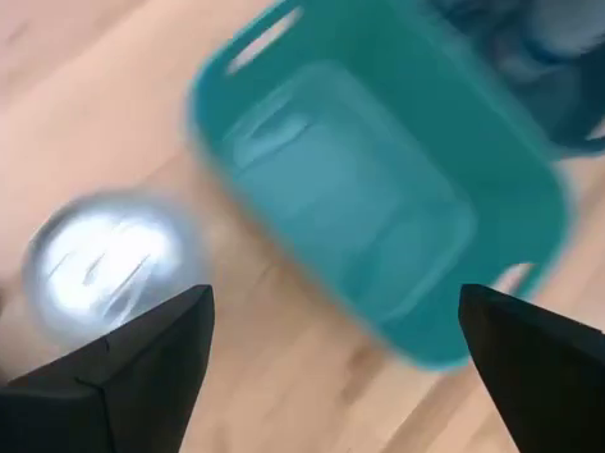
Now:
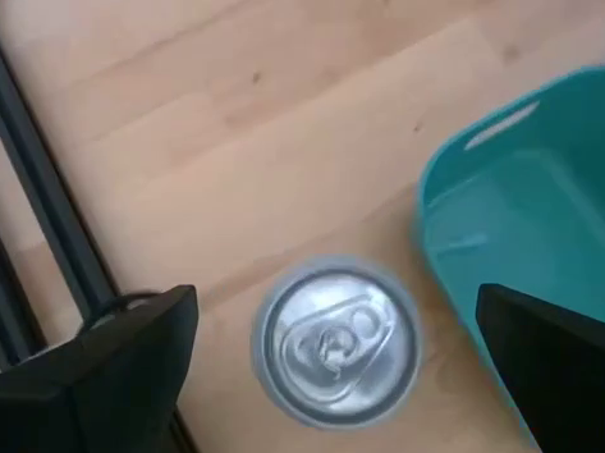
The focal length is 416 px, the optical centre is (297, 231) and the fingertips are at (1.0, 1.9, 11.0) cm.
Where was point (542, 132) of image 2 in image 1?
[316, 41]
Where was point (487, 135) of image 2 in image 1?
[255, 50]
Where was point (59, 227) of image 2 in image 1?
out of view
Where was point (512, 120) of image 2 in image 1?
[277, 31]
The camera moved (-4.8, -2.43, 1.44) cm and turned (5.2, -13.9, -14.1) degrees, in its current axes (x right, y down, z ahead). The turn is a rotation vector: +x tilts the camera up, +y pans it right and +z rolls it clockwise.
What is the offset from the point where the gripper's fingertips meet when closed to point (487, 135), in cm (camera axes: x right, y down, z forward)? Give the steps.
Match in image 1: (255, 50)
Lens distortion: small
Without the rotation = (255, 50) rotated by (-5.2, 13.9, 14.1) degrees = (396, 98)
Shift in x = 396 − 487 = -91 px
Pixels from centre = 396 − 297 = 99 px
Depth = (focal length × move right − pixels from centre × move ahead) / shift = (416 × (-4.8) − 99 × 1.44) / (-91) = (-1996.8 − 142.56) / (-91) = -2139.36 / (-91) = 23.5 cm
Right of the camera = (x − centre x) × depth / focal length = (487 − 297) × 23.5 / 416 = 10.7 cm
Down from the camera = (y − centre y) × depth / focal length = (135 − 231) × 23.5 / 416 = -5.4 cm
Offset = (right, down, depth) − fingertips = (10.7, -5.4, 23.5) − (1.0, 1.9, 11.0) = (9.7, -7.3, 12.5) cm
If I closed now, would that point be between the fingertips? no
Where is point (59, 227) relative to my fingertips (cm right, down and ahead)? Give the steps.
Match in image 1: out of view, so can't triangulate
Estimated depth ≈ 25.8 cm
Right of the camera = (x − centre x) × depth / focal length = (59 − 297) × 25.8 / 416 = -14.8 cm
Down from the camera = (y − centre y) × depth / focal length = (227 − 231) × 25.8 / 416 = -0.2 cm
Offset = (right, down, depth) − fingertips = (-14.8, -0.2, 25.8) − (1.0, 1.9, 11.0) = (-15.8, -2.1, 14.8) cm
If I closed now, would that point be between the fingertips? no
